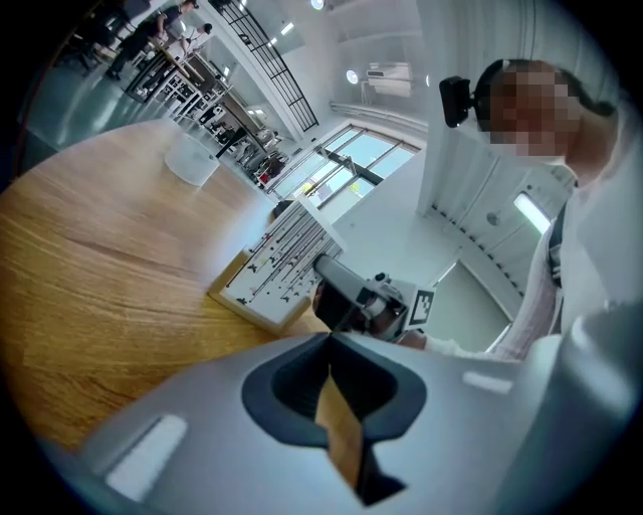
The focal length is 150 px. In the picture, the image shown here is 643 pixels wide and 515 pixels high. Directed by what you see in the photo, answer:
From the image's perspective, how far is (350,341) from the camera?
0.09 m

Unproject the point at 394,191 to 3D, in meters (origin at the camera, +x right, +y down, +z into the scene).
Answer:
(1.546, -1.457, 3.030)

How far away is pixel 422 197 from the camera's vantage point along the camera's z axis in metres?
2.34

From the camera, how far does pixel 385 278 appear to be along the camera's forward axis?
0.767 feet

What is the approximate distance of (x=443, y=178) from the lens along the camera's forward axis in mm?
1877

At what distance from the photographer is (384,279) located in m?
0.23

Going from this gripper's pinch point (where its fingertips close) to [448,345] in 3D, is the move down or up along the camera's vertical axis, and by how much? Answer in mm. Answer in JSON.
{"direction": "down", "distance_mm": 90}

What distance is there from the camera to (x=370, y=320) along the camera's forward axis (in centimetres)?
20.1

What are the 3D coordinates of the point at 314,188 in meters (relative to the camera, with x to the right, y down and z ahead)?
(-0.251, -1.849, 3.860)

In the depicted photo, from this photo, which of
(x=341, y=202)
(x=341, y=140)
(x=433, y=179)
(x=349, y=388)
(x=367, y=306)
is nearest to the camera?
(x=349, y=388)

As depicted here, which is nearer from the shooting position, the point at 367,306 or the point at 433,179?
the point at 367,306

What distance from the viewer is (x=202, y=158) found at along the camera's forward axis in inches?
8.63

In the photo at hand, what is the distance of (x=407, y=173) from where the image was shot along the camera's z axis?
9.853 feet

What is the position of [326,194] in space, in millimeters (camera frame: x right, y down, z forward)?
(44, -1641, 3790)

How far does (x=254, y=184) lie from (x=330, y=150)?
8.796ft

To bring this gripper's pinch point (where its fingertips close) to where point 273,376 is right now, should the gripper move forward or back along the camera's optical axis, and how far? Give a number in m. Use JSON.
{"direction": "back", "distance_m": 0.055}

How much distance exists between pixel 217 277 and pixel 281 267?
0.08 metres

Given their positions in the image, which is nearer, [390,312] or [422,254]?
[390,312]

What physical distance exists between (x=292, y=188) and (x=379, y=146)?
2860mm

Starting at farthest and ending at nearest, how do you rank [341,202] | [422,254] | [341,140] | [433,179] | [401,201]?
[341,140], [341,202], [401,201], [422,254], [433,179]

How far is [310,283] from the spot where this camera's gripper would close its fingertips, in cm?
8.4

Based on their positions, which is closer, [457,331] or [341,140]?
[457,331]

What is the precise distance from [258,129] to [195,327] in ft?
22.78

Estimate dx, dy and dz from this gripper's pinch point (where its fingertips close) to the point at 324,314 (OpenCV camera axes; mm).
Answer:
(-8, 34, 115)

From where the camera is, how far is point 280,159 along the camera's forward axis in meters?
4.05

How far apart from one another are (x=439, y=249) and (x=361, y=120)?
15.870 feet

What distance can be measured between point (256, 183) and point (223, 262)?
4.62 metres
